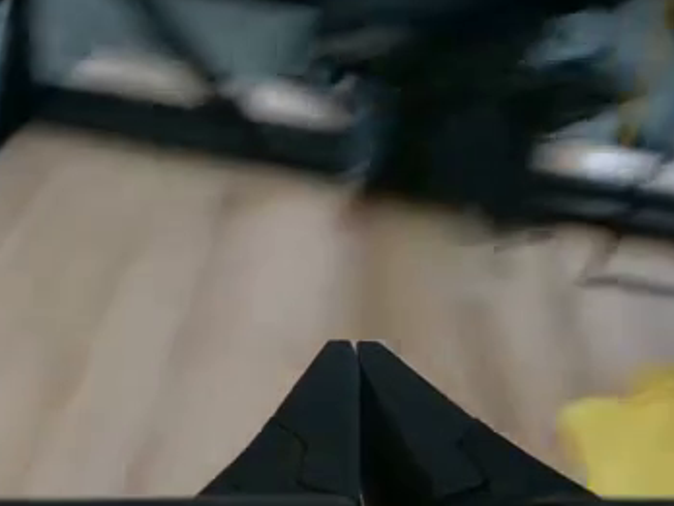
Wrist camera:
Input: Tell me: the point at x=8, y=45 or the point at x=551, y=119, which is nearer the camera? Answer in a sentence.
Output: Looking at the point at x=8, y=45 and the point at x=551, y=119, the camera sits closer to the point at x=551, y=119.
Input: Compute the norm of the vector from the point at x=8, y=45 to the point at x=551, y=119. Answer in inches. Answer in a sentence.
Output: Measured in 3D, the distance from the point at x=8, y=45 to the point at x=551, y=119 is 17.3 in.
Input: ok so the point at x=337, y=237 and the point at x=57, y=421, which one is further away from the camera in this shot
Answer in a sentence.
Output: Checking the point at x=337, y=237 against the point at x=57, y=421, the farther from the camera turns out to be the point at x=337, y=237.
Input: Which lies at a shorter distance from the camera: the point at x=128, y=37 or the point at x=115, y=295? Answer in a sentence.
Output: The point at x=128, y=37 and the point at x=115, y=295 differ in depth, and the closer of them is the point at x=115, y=295.
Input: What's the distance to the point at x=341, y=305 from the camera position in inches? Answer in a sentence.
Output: In this image, the depth of the point at x=341, y=305 is roughly 17.7 in.
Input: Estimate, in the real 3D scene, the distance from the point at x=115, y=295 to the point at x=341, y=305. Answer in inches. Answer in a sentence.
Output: In the real scene, the point at x=115, y=295 and the point at x=341, y=305 are separated by 6.1 in, point to point.
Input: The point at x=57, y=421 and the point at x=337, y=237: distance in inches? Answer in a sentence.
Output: The Euclidean distance from the point at x=57, y=421 to the point at x=337, y=237 measures 10.1 in.
